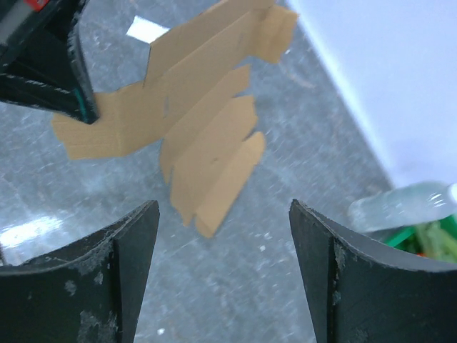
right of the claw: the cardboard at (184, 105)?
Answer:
No.
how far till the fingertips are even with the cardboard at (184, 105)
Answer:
18.4 cm.
